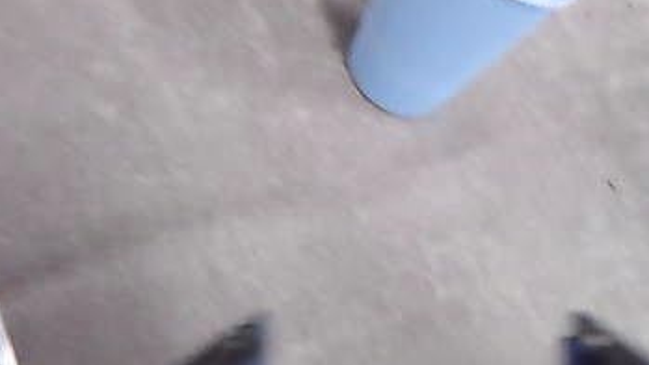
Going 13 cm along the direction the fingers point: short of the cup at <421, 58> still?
Yes.

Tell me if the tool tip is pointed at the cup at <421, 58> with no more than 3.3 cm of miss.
Yes.

